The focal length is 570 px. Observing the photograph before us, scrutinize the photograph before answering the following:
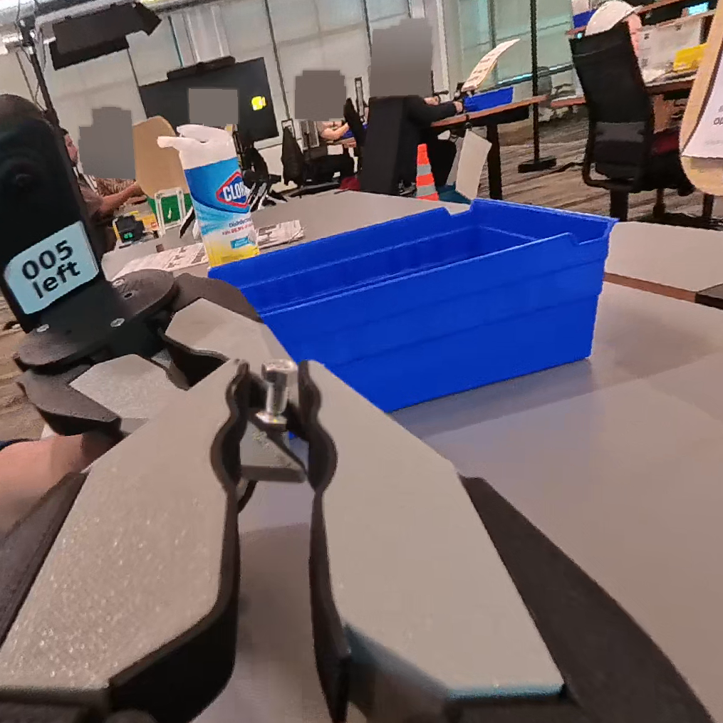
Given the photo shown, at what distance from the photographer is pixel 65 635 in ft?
0.199

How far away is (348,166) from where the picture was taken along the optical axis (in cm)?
522.0

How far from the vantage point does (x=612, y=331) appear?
520mm

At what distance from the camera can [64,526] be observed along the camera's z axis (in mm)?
76

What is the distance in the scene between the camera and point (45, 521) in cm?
7.7

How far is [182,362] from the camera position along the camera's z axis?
216 millimetres

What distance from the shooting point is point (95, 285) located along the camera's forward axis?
257 mm

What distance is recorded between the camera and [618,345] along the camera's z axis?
0.492m

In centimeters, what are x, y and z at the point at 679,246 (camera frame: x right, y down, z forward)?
(33.0, -11.4, 69.8)

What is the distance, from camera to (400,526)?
0.085m
